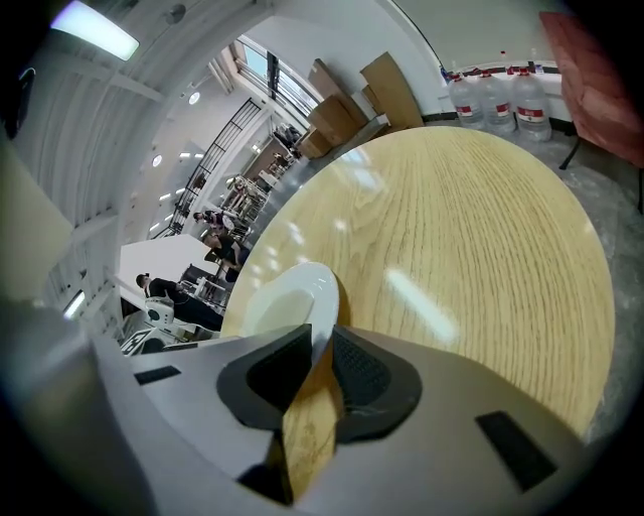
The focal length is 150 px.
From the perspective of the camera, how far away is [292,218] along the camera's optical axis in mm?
319

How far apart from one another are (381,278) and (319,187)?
0.833ft

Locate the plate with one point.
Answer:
[288, 302]

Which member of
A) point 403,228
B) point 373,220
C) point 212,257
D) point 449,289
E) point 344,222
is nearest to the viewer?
point 449,289

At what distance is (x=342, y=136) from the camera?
1908 millimetres

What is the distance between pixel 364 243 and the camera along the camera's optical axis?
0.138 metres

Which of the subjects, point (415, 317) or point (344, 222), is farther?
point (344, 222)

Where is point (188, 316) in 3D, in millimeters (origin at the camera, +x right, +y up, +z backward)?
(-1830, -880, -1592)

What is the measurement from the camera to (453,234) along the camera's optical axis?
0.274 ft

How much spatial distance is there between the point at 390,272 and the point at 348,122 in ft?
8.556

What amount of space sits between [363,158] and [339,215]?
13.5cm

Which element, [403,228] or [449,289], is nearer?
[449,289]

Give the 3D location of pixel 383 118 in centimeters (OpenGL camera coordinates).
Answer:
(85.9, 187.9, -163.7)

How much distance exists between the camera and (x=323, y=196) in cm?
26.7

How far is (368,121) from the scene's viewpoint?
1752 millimetres

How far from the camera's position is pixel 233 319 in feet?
0.867

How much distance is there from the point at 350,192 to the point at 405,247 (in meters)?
0.130

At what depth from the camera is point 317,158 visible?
2607mm
